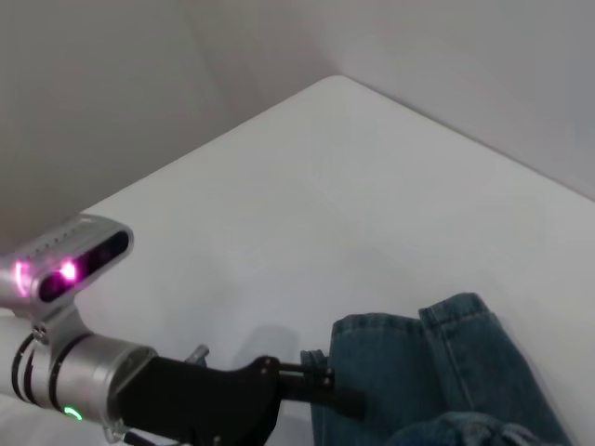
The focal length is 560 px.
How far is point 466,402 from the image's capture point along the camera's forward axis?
385mm

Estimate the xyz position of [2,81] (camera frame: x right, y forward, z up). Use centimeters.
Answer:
(-59.3, 111.8, 28.2)

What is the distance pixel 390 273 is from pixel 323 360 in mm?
119

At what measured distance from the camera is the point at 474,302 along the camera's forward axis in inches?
16.41

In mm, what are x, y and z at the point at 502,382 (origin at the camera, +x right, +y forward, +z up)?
(135, 385, -107)

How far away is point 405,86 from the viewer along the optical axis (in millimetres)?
703

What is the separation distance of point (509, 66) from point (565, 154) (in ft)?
0.306

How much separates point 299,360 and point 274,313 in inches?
2.56

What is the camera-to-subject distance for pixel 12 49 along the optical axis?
3.606ft

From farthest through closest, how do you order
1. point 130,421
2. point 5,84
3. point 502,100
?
1. point 5,84
2. point 502,100
3. point 130,421

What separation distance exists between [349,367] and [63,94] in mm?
1010

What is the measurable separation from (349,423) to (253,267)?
23.6cm

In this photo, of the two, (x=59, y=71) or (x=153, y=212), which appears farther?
(x=59, y=71)

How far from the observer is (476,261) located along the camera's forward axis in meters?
0.503

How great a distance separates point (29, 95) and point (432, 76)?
88.0 cm

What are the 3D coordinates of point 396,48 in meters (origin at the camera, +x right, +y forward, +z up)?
(0.110, 0.670, 0.208)

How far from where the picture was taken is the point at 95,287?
666mm

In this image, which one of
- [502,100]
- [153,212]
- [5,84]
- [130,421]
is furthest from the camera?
[5,84]

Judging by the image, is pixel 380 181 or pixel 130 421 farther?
pixel 380 181

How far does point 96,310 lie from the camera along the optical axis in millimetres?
632

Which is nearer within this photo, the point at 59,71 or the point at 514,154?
the point at 514,154

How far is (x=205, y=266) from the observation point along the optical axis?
24.65 inches

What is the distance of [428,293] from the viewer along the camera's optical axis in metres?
0.495
